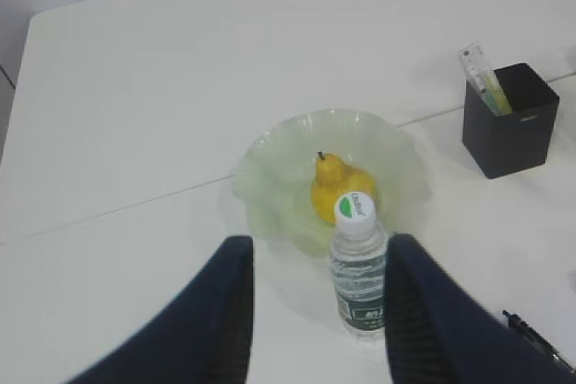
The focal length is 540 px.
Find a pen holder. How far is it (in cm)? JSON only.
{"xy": [508, 143], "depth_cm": 60.9}
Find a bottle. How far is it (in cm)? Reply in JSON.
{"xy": [357, 251], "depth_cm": 43.7}
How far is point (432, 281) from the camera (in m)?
0.10
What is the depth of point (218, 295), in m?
0.09
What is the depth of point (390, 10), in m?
0.94
